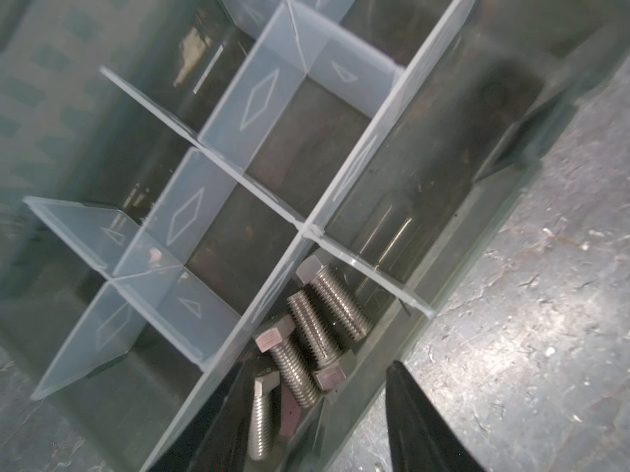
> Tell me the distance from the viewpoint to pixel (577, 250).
~5.7 inches
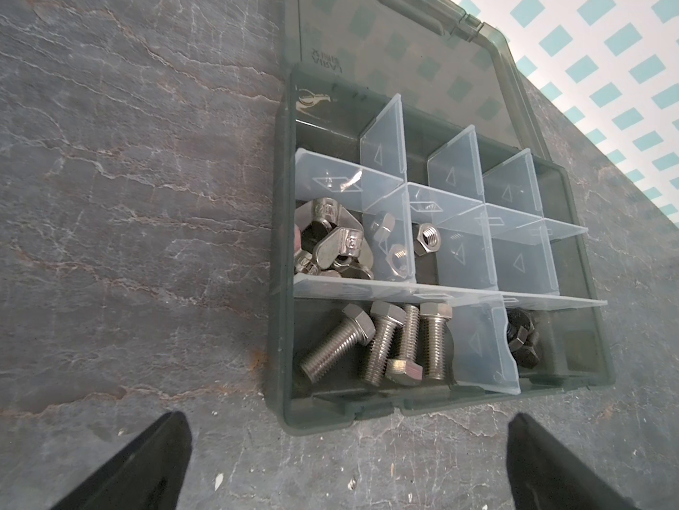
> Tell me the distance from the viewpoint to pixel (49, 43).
~7.2 inches
